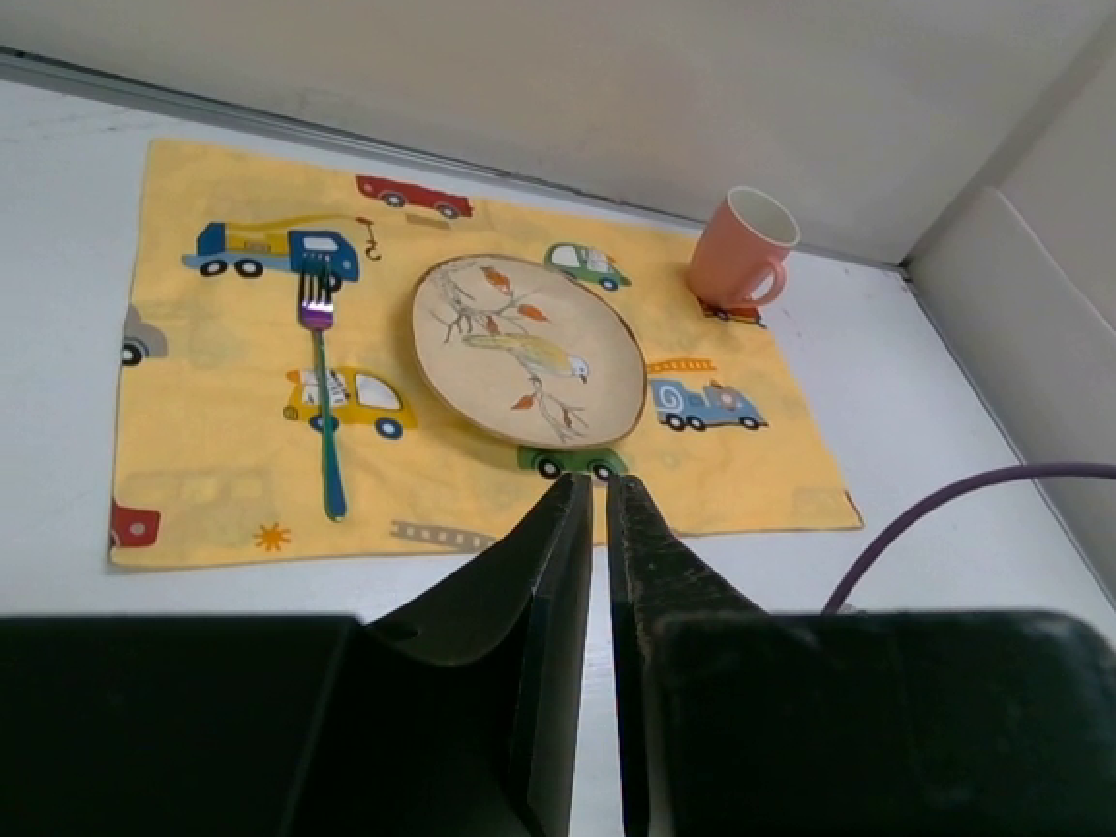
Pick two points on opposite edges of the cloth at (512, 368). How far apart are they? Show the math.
Real span ≈ 56.0 cm
Edges: (122, 352), (795, 381)
Span in pixels = √((795 − 122)² + (381 − 352)²) = 674 px
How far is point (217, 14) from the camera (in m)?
0.597
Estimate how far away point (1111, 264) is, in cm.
85.1
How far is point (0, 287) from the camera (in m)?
0.453
